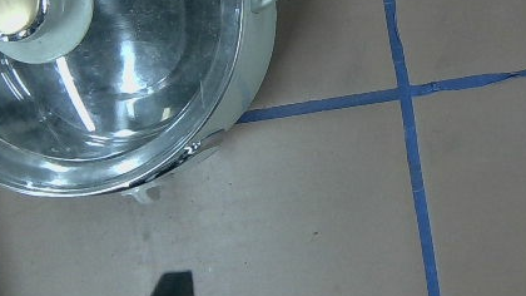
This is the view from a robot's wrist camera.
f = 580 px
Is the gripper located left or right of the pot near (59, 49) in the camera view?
right
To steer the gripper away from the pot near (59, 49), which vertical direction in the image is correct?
down
